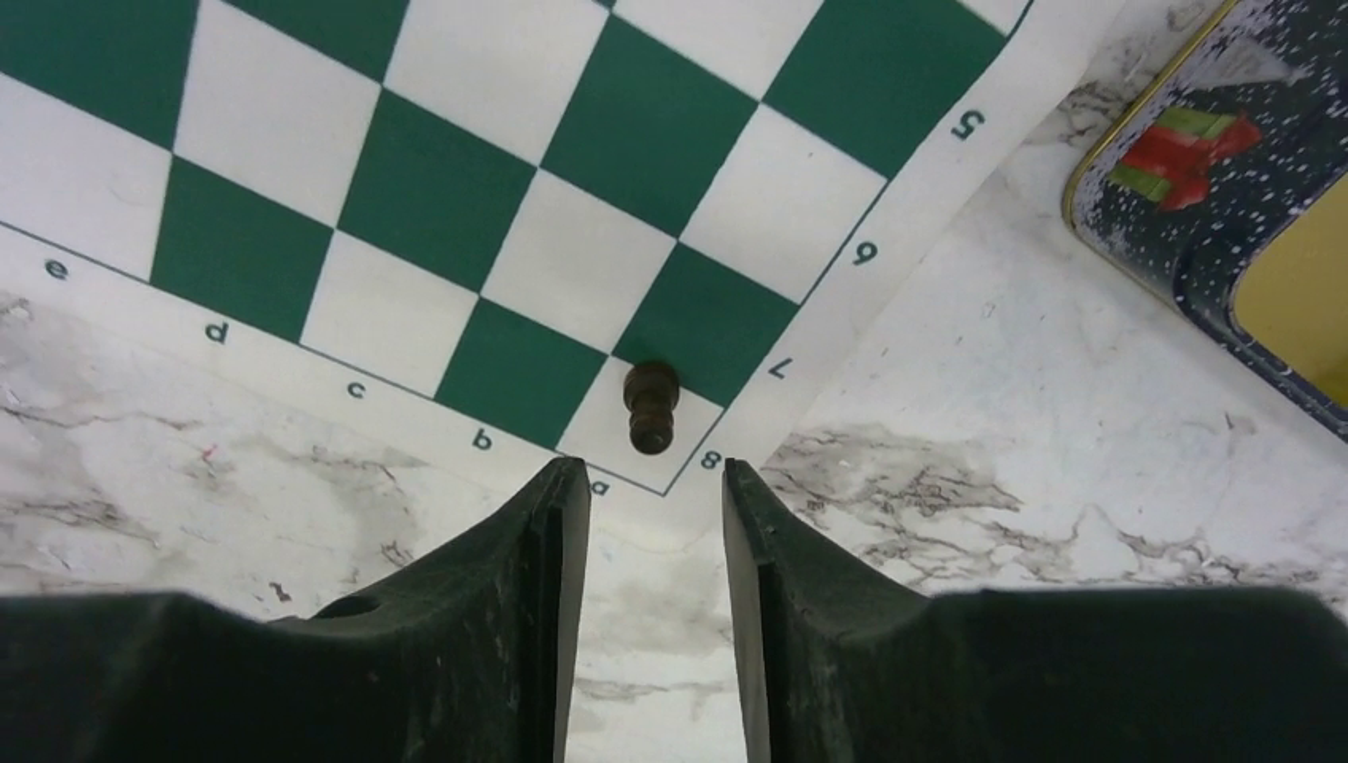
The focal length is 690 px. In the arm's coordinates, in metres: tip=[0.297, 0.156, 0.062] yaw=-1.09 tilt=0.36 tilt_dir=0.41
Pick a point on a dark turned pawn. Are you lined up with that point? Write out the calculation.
Dark turned pawn: pixel (652, 380)
Spot straight below the gripper: (653, 402)
Error right in the picture ≈ 0.000 m
Error up in the picture ≈ 0.000 m
Picture right, in the arm's axes = (cos(yaw), sin(yaw)) = (cos(-1.09), sin(-1.09)) = (0.462, -0.887)
Picture up, in the arm's axes = (-sin(yaw), cos(yaw)) = (0.887, 0.462)
Move = error right × picture right + error up × picture up = 0.000 × (0.462, -0.887) + 0.000 × (0.887, 0.462) = (0.000, 0.000) m
New position = tip + move = (0.297, 0.156) + (0.000, 0.000) = (0.297, 0.156) m
Length of the move = √(0.000² + 0.000²) = 0.000 m
Lined up (within 0.02 m)? 0.000 < 0.02, so yes
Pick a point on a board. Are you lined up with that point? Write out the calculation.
Board: pixel (423, 207)
Spot straight below the gripper: (653, 402)
Error right in the picture ≈ -0.053 m
Error up in the picture ≈ 0.047 m
Picture right, in the arm's axes = (cos(yaw), sin(yaw)) = (cos(-1.09), sin(-1.09)) = (0.462, -0.887)
Picture up, in the arm's axes = (-sin(yaw), cos(yaw)) = (0.887, 0.462)
Move = error right × picture right + error up × picture up = -0.053 × (0.462, -0.887) + 0.047 × (0.887, 0.462) = (0.017, 0.069) m
New position = tip + move = (0.297, 0.156) + (0.017, 0.069) = (0.314, 0.225) m
Length of the move = √(0.017² + 0.069²) = 0.071 m
Lined up (within 0.02 m)? 0.071 ≥ 0.02, so no
